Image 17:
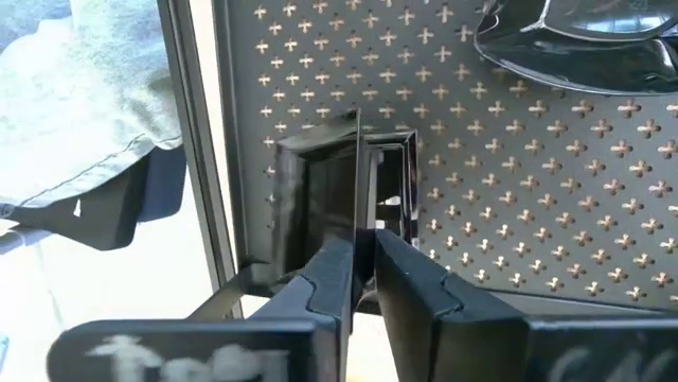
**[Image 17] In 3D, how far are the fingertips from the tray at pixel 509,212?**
8.4 centimetres.

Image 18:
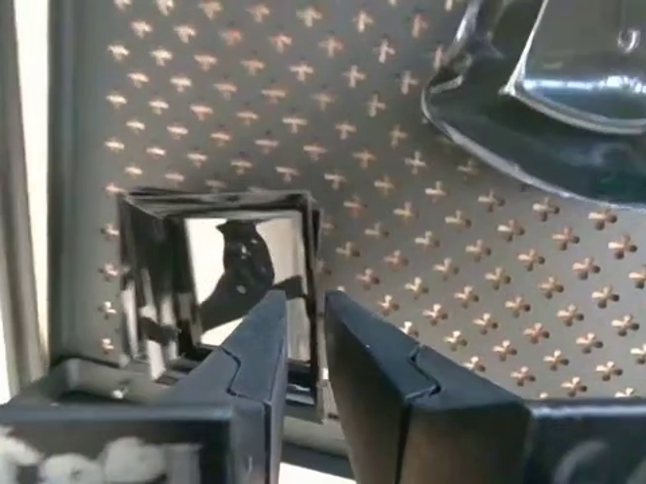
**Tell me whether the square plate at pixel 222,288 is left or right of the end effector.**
Left.

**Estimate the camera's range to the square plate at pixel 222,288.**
14.9 centimetres.

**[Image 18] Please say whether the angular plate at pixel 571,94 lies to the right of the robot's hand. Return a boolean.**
True

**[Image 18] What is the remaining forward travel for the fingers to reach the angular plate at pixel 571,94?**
2.5 centimetres.

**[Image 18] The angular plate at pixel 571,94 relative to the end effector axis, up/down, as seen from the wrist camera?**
Up: 5.2 centimetres.

